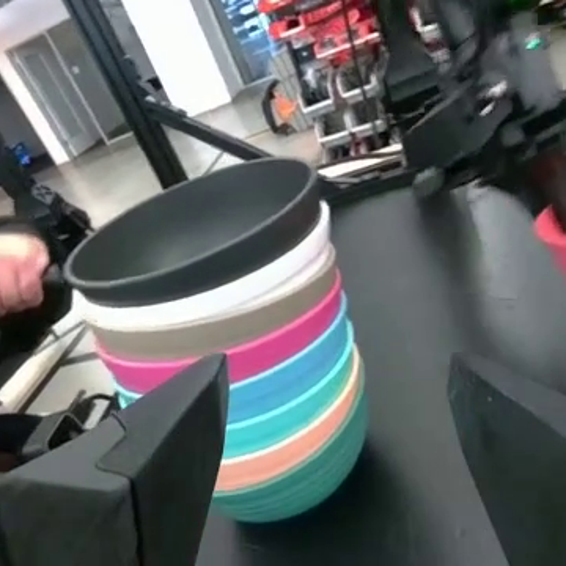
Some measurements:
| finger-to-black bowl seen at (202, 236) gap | 25.0 cm |
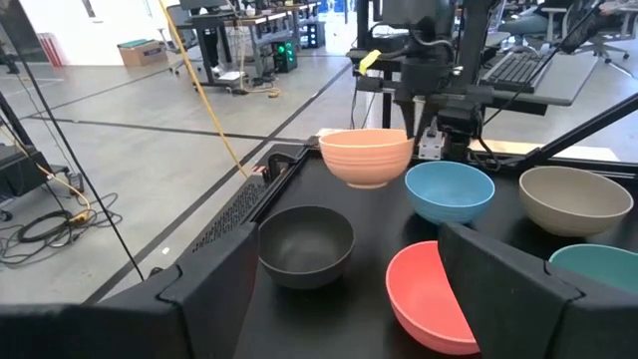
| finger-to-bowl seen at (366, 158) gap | 33.9 cm |
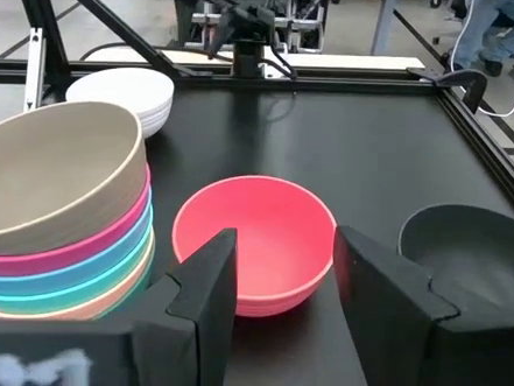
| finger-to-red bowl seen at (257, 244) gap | 29.1 cm |
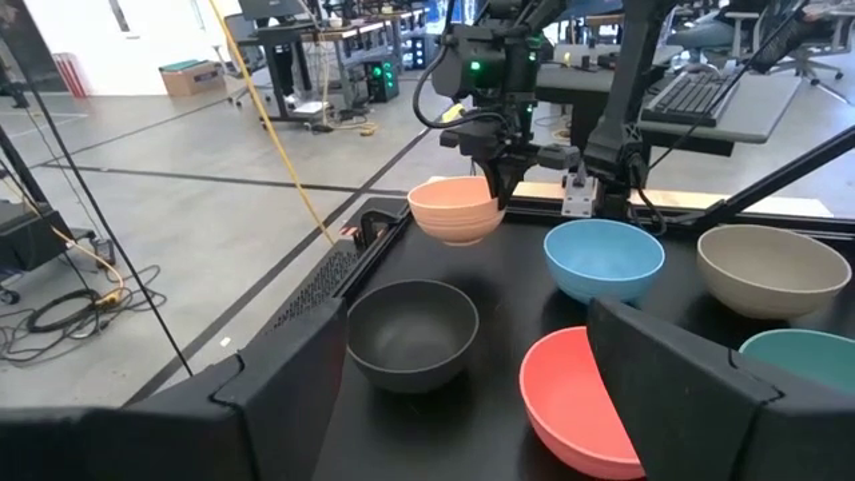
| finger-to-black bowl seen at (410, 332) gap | 43.5 cm |
